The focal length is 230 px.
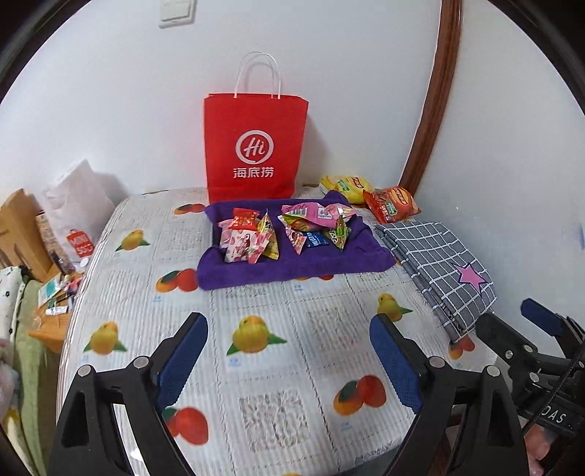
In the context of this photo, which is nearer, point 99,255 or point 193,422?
point 193,422

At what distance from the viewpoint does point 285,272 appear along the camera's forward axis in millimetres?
387

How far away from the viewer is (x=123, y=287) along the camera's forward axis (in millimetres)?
330

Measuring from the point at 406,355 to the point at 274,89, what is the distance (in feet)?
2.020

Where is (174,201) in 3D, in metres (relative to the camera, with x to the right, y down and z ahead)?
(-0.311, -0.146, 0.549)

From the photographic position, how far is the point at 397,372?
7.8 cm

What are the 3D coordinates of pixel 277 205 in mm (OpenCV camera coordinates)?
(-27, -116, 532)

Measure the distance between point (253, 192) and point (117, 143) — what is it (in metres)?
0.431

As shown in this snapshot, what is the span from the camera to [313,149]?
62.5 centimetres

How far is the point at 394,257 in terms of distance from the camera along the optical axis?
1.569ft

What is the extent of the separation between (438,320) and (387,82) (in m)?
0.667

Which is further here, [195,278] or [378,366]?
[195,278]

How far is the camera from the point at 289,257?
0.439m

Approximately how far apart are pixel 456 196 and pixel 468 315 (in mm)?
448

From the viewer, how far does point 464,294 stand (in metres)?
0.374

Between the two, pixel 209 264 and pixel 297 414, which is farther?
pixel 209 264

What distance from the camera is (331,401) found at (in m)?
0.250

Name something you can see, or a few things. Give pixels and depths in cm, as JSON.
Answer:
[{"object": "red paper bag", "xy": [256, 146], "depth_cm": 46.2}, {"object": "fruit-print counter", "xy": [256, 365], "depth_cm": 27.7}, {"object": "yellow chip bag", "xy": [345, 182], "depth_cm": 61.9}, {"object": "folded grey checked cloth", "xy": [442, 271], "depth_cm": 43.2}, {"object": "orange chip bag", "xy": [393, 203], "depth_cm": 58.5}, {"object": "snack packets", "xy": [288, 230], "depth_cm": 47.4}]
